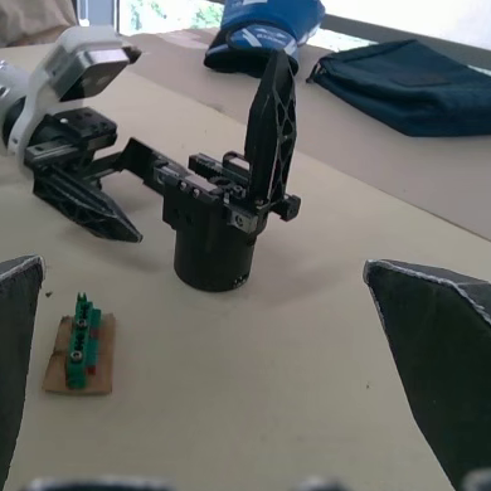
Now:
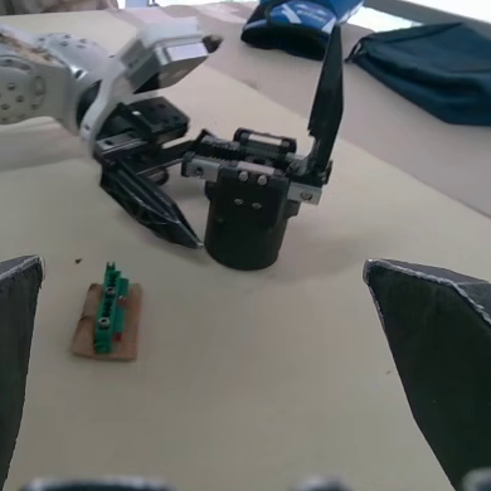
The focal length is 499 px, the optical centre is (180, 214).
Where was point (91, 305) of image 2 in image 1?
[63, 339]
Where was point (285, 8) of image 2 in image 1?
[245, 32]
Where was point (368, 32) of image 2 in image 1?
[327, 52]
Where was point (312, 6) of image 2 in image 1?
[271, 30]
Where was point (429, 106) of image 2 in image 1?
[390, 120]
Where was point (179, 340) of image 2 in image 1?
[155, 369]
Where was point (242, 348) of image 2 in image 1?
[219, 372]
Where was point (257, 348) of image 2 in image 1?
[234, 371]
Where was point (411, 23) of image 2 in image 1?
[368, 42]
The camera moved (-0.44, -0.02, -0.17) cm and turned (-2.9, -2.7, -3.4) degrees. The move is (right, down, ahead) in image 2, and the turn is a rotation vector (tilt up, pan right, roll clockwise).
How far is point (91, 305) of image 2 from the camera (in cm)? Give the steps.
In image 1: (63, 339)
Lens distortion: small
Corrected for the turn = (63, 339) rotated by (2.9, 2.7, 3.4) degrees = (82, 305)
Parallax in x = 82 − 91 = -9 px, too small to triangulate
Depth ≈ 25.6 cm
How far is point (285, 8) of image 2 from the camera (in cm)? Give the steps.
In image 1: (245, 32)
Lens distortion: small
Corrected for the turn = (245, 32) rotated by (2.9, 2.7, 3.4) degrees = (282, 6)
Parallax in x = 282 − 285 = -3 px, too small to triangulate
Depth ≈ 69.5 cm
